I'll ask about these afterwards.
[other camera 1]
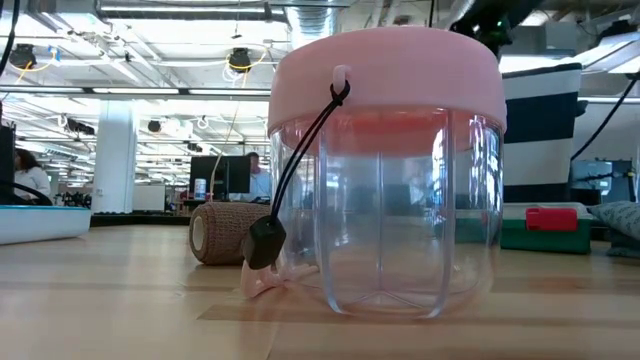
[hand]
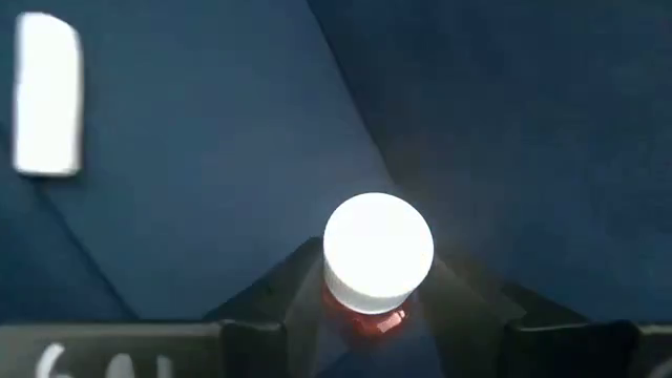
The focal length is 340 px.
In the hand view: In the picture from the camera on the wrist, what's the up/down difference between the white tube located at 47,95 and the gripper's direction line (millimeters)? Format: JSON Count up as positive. {"up_mm": 41}
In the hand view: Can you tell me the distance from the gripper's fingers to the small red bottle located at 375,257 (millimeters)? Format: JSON {"value_mm": 23}
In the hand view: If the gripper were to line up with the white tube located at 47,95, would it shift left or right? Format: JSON {"value": "left"}
